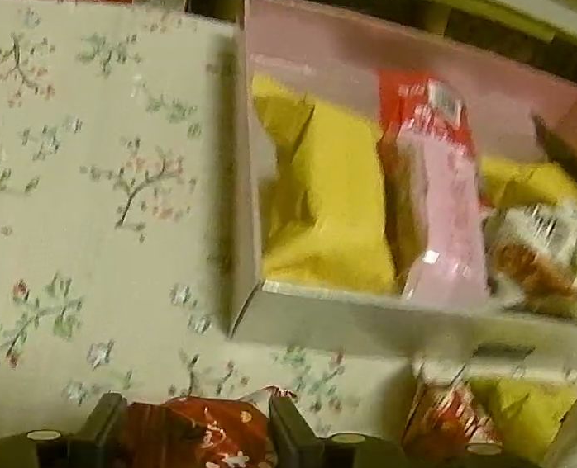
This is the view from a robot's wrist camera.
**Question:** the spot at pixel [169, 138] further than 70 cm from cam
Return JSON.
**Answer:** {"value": false}

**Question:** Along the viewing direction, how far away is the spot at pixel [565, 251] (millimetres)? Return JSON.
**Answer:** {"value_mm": 270}

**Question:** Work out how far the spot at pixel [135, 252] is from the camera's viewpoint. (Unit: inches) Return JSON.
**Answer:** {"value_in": 10.0}

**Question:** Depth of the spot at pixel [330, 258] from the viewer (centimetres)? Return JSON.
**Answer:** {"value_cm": 24.6}

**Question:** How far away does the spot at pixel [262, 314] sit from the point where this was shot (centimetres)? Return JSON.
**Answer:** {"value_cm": 22.9}

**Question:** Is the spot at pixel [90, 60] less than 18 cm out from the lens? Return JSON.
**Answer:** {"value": false}

